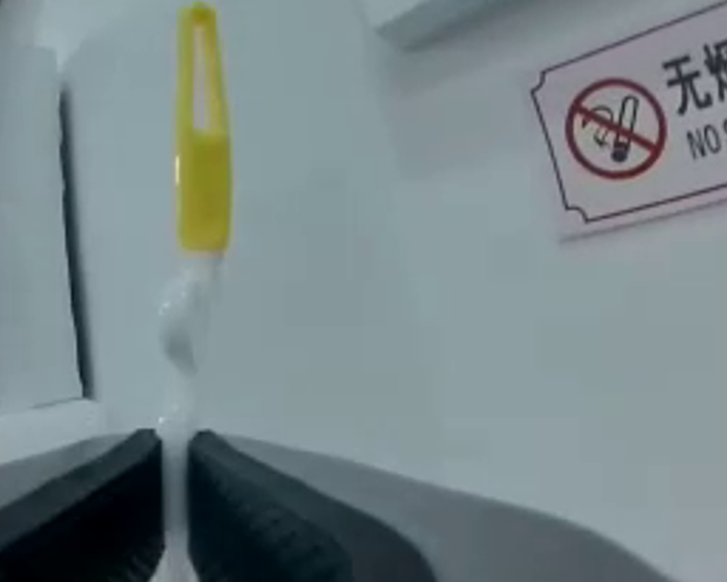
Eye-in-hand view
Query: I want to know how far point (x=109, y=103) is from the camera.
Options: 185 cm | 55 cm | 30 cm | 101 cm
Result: 55 cm
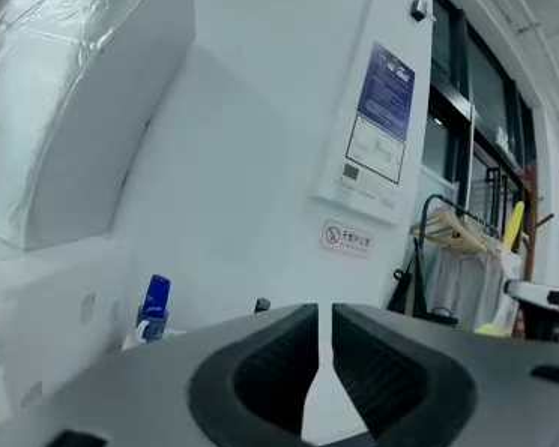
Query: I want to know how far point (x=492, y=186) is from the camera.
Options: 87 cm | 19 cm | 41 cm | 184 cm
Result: 184 cm
